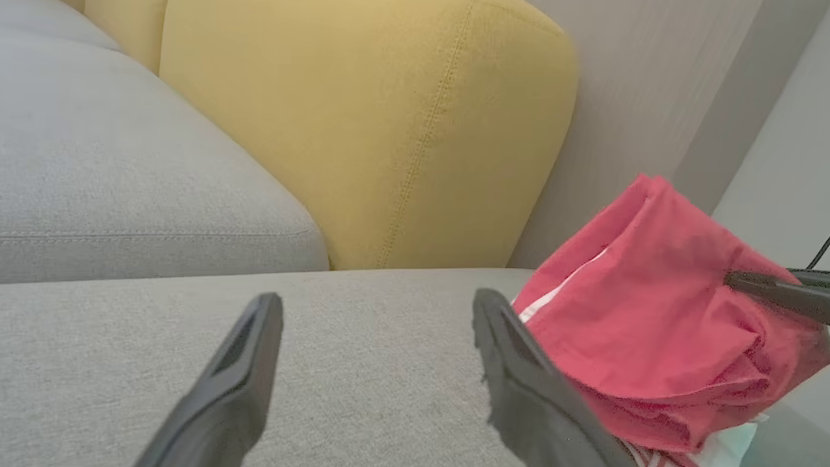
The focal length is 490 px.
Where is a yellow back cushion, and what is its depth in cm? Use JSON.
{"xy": [385, 78], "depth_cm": 61.2}
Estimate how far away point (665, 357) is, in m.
0.291
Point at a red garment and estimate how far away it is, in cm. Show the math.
Position in the image: (679, 355)
Endpoints: (586, 227), (756, 414)
Span in pixels = √((756 - 586)² + (414 - 227)²) = 253 px
True span ≈ 15.2 cm
Depth = focal length · true span / span in pixels = 490 · 15.2 / 253 = 29.4 cm
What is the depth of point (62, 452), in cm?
19.6
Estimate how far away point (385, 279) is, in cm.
45.7
